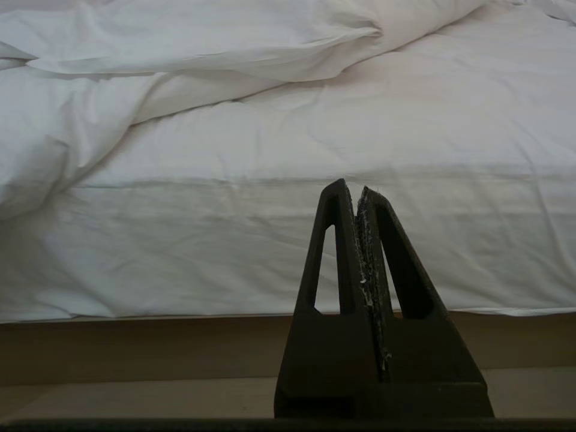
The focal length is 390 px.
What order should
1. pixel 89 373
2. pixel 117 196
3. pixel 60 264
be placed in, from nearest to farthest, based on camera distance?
pixel 117 196 < pixel 60 264 < pixel 89 373

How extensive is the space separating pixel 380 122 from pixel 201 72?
236mm

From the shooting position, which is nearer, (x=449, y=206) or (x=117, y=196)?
(x=449, y=206)

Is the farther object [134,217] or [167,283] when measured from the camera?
[167,283]

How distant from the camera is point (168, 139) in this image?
0.49 m

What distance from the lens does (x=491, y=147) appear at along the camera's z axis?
43.8 cm

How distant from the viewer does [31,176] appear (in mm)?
449

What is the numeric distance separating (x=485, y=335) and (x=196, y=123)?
0.61 meters

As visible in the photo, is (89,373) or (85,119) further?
(89,373)

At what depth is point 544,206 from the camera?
0.43 m

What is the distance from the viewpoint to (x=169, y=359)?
782mm

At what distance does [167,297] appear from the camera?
55.7cm

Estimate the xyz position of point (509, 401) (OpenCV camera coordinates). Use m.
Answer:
(0.426, 0.360, 0.708)

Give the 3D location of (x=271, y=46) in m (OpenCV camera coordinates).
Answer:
(-0.021, -0.214, 0.496)

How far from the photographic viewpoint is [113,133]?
47.3cm

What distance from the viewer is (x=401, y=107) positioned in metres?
0.52

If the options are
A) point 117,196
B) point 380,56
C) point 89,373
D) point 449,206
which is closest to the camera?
point 449,206

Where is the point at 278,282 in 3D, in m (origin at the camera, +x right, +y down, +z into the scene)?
(-0.013, 0.092, 0.539)

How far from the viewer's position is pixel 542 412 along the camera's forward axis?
2.269 feet

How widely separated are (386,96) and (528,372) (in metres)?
0.62

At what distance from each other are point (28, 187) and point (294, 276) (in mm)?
321

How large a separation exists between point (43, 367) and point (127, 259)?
461mm

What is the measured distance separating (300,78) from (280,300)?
1.051 ft
